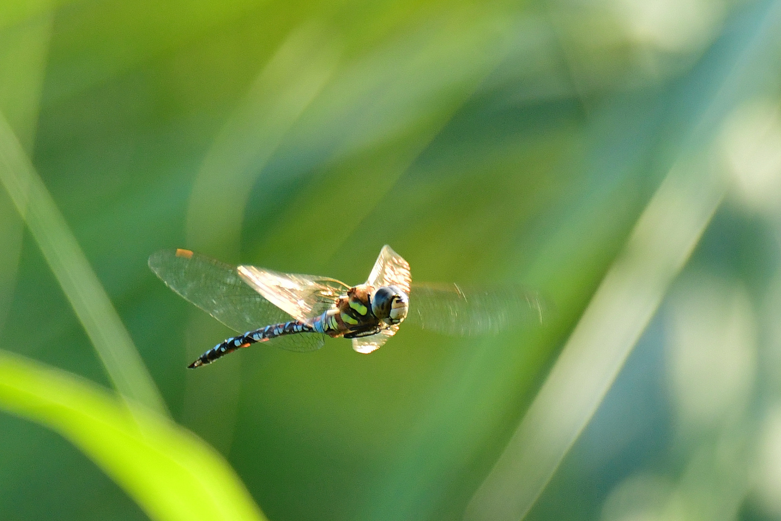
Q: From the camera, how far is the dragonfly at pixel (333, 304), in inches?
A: about 7.0 inches
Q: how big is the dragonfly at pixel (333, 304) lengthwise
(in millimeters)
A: about 80 millimeters
